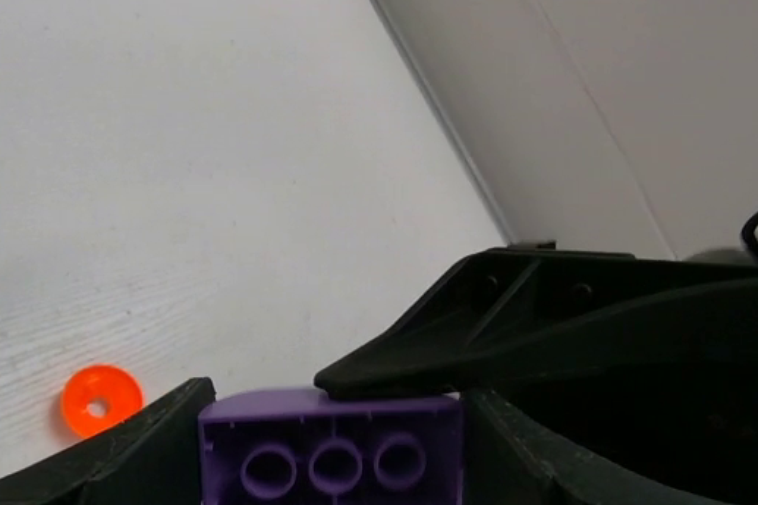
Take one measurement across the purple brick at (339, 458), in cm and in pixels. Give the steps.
Actual size ≈ 6.0 cm
Edges: (203, 467), (461, 451)
Size in the image = √((461 − 203)² + (467 − 451)²) = 258 px
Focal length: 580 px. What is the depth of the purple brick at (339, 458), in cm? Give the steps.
Depth = focal length × actual size ÷ size in the image = 580 × 6.0 ÷ 258 = 13.5 cm
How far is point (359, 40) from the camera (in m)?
0.690
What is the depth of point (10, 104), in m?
0.388
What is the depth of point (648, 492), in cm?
7.5
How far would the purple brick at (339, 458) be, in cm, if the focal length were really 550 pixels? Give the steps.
Depth = focal length × actual size ÷ size in the image = 550 × 6.0 ÷ 258 = 12.8 cm
